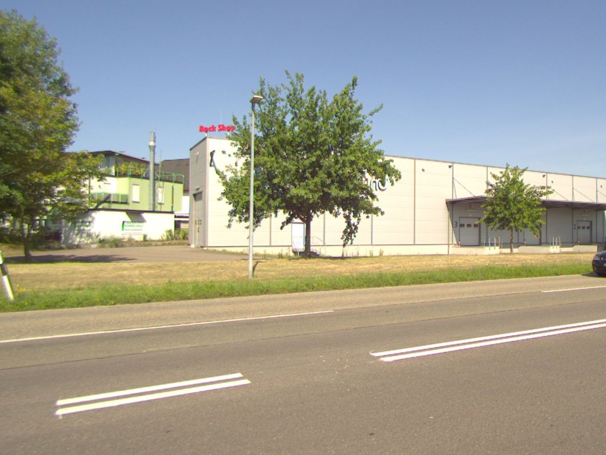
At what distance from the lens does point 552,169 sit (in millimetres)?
53951

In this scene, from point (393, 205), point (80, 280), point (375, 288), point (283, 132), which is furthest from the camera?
point (393, 205)

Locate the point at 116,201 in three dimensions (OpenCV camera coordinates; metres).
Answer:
(-20.03, -2.74, 53.04)

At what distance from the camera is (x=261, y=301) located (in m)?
9.61

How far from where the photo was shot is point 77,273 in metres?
14.0

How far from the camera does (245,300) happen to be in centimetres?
963

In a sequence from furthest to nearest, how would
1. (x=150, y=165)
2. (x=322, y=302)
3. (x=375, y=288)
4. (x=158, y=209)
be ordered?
(x=150, y=165) > (x=158, y=209) > (x=375, y=288) > (x=322, y=302)

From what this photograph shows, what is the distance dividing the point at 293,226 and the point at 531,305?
3277cm

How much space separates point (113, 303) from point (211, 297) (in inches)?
73.4

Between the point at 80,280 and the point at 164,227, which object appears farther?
the point at 164,227

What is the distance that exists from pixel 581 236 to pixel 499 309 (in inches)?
2319

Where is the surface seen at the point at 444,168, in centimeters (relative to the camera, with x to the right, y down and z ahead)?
(1489, -595, 4708)

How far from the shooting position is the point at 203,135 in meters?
37.4

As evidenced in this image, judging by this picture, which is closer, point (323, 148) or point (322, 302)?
point (322, 302)

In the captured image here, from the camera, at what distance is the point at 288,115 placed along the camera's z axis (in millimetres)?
23087

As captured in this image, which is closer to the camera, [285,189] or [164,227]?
[285,189]

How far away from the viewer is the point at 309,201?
68.2ft

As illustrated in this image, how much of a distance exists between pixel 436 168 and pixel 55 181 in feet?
116

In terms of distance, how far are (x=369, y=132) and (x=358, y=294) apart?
34.2 ft

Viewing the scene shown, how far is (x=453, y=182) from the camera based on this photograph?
47622 mm

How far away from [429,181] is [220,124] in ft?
70.2

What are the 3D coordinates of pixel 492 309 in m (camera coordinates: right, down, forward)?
(3.30, 1.37, 7.75)

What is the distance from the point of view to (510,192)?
90.1 ft
